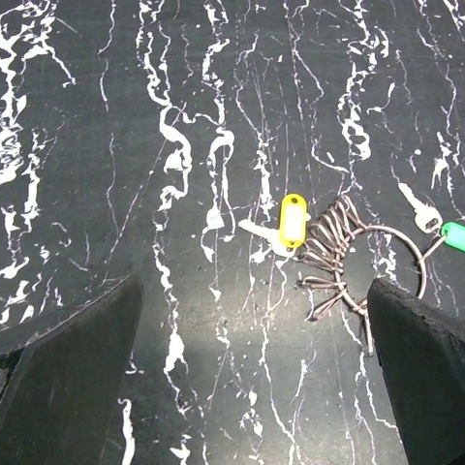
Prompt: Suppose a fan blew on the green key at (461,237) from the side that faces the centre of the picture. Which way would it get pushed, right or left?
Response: Right

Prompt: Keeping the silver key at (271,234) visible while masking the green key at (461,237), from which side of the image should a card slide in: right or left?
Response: Right

